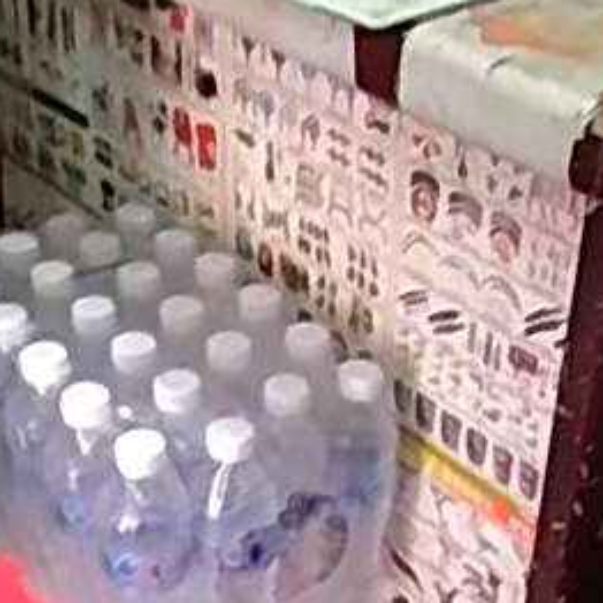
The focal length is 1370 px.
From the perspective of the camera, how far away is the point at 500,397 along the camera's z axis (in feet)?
3.104

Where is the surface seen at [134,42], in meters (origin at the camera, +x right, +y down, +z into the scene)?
(-0.138, -0.215, 1.202)

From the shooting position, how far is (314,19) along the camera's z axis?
2.548ft

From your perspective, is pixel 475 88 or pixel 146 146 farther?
pixel 146 146

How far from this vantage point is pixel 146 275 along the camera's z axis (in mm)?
1081

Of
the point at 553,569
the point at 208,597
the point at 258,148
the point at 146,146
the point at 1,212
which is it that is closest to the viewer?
the point at 553,569

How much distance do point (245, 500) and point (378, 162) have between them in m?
0.255

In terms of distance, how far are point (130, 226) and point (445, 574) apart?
0.402 m

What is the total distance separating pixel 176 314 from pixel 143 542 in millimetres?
197

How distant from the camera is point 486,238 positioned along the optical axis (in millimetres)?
909

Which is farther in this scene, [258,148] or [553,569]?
[258,148]

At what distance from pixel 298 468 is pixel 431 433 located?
0.402ft

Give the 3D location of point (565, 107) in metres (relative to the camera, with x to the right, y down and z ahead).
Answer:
(0.123, -0.090, 0.644)

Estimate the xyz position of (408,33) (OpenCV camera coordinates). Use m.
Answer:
(0.056, -0.138, 0.728)

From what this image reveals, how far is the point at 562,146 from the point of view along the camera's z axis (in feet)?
2.135

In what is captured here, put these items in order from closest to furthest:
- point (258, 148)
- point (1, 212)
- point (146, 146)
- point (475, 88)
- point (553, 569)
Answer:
point (475, 88) → point (553, 569) → point (258, 148) → point (146, 146) → point (1, 212)

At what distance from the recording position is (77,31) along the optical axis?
1.272 meters

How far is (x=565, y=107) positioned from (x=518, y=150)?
41 mm

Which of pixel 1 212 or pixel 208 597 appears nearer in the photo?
pixel 208 597

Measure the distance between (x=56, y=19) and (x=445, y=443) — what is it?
553 mm

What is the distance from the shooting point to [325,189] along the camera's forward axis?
1.042 m

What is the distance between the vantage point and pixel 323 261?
3.508ft

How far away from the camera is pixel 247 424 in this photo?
916 millimetres
